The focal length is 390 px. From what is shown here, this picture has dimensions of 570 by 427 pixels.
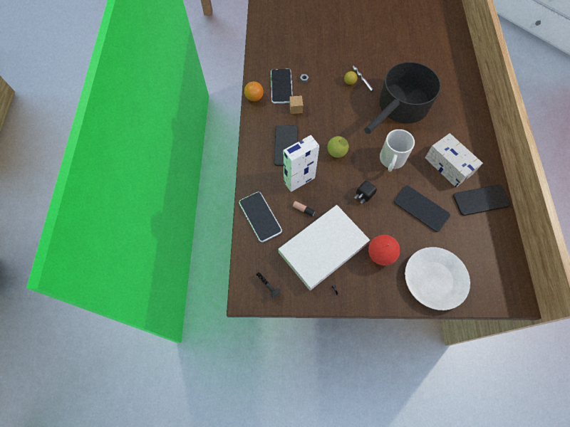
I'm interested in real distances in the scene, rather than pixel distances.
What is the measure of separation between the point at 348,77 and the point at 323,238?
57.3 cm

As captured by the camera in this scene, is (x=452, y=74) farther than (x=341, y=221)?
Yes

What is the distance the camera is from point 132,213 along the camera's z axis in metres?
1.095

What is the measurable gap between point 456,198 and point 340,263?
1.335ft

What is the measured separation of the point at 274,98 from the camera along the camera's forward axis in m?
1.276

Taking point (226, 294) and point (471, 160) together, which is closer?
point (471, 160)

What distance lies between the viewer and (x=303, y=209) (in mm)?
1105

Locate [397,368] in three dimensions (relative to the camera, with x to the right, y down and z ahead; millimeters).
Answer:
(456, 629, 1570)

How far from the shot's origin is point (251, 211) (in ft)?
3.648

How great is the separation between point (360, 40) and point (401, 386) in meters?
1.336

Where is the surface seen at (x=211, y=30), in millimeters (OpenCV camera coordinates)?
(-445, -1104, 2335)

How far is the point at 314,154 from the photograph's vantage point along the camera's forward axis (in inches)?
40.52

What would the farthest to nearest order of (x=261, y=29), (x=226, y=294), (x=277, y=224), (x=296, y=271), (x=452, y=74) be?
1. (x=226, y=294)
2. (x=261, y=29)
3. (x=452, y=74)
4. (x=277, y=224)
5. (x=296, y=271)

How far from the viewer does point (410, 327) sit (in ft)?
5.362

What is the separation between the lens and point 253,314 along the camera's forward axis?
100.4 cm

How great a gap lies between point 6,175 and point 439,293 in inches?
81.30

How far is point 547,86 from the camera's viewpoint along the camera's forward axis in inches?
84.68
